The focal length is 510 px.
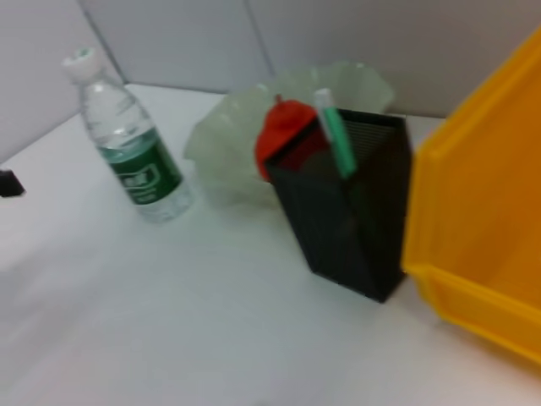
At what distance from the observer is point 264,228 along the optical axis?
47.9 cm

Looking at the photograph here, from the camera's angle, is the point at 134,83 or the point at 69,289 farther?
the point at 134,83

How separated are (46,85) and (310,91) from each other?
0.513 metres

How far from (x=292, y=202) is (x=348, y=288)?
0.274 ft

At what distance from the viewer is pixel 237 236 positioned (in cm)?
48.4

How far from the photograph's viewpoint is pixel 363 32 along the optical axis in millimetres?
526

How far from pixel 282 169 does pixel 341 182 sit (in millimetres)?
48

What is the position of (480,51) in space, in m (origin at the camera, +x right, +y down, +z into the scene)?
(0.179, -0.134, 0.454)

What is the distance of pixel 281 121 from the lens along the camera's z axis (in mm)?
490

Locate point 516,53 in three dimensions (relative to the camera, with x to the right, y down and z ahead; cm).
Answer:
(15.4, -9.6, 33.0)

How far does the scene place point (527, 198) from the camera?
364 millimetres

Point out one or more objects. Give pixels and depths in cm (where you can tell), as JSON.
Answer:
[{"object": "trash can", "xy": [483, 211], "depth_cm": 33.0}, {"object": "fruit plate", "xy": [220, 134], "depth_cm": 57.1}, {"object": "orange", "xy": [284, 134]}, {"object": "pen holder", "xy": [355, 220], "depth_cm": 31.9}, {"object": "green-and-white glue stick", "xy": [335, 134], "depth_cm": 36.5}, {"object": "bottle", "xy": [131, 143], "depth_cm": 48.8}]

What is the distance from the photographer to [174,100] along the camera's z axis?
816mm

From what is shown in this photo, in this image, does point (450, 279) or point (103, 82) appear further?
point (103, 82)

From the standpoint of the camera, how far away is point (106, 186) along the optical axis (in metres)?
0.656

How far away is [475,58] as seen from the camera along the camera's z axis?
0.462m

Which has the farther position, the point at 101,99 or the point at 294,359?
the point at 101,99

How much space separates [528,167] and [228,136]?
1.055 ft
